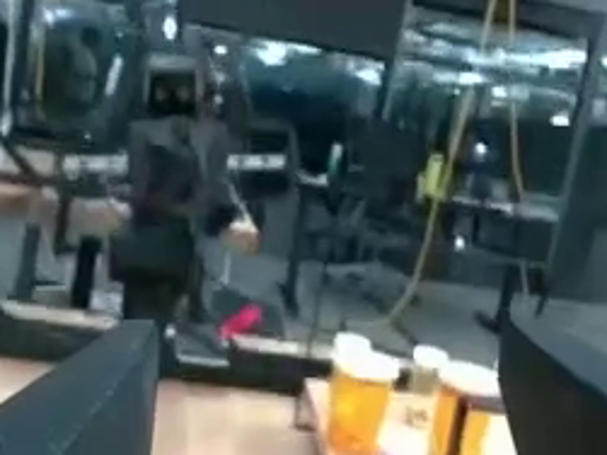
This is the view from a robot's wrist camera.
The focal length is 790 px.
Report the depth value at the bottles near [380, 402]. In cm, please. 55.2 cm.
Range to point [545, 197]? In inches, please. 173.5 in.
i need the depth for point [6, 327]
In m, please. 0.731 m.
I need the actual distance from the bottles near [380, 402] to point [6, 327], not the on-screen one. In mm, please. 378 mm.
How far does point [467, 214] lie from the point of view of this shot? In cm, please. 434.1 cm.
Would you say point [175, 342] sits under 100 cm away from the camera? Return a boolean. True
